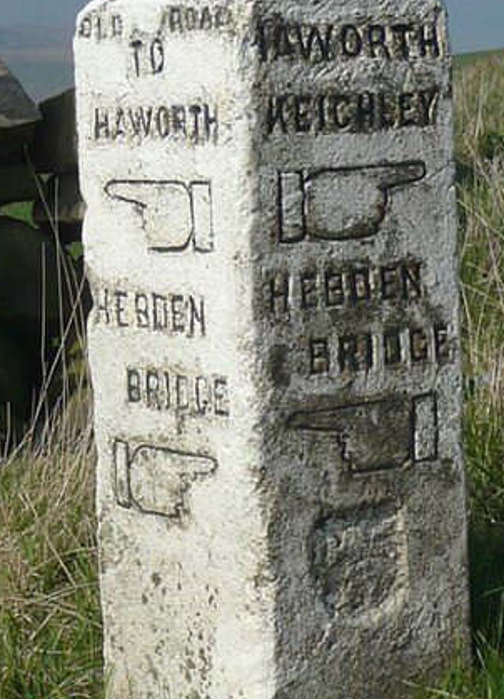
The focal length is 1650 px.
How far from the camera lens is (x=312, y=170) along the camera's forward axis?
321cm

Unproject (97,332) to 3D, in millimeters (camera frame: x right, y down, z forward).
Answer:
(-328, -36, 3505)

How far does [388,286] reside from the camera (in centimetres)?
334

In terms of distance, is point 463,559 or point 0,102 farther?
point 0,102

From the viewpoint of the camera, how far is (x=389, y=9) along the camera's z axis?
329 cm

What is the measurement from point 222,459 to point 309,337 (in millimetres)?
295

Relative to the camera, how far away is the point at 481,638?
3.64 metres

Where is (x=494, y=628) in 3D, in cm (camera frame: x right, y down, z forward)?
(56, 64, 378)

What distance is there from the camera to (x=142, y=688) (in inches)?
140

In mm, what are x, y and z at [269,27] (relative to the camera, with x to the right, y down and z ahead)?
(33, -609, 3117)

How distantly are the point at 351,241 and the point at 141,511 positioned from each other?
2.40ft

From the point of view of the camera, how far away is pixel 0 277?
5788 mm

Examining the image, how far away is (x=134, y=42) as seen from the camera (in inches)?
131

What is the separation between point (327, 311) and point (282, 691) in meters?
0.77

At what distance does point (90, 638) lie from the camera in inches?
154

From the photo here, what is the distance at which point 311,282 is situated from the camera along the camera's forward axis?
3.23 m

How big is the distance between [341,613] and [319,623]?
62 mm

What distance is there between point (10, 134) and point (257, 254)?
276 cm

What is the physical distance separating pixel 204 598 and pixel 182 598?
0.07 metres

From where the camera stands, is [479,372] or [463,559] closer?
[463,559]

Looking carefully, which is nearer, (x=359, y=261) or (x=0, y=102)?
(x=359, y=261)
